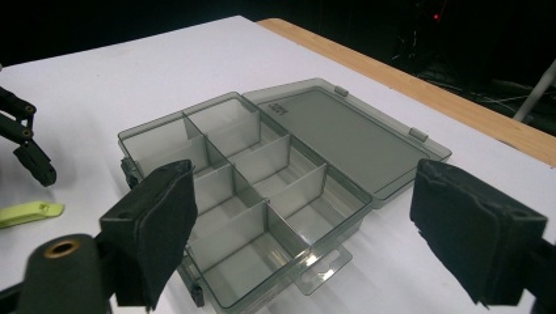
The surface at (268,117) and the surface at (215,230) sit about 13.2 cm from each other.
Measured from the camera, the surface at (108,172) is 28.4 cm away.
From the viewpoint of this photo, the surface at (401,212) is 25.4 cm away.
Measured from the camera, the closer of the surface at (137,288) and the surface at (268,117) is the surface at (137,288).
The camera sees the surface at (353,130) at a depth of 33.6 cm.
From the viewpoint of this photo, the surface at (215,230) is 19.2 cm away.
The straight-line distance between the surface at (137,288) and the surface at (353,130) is 30.5 cm.
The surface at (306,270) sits 17.7 cm from the camera.
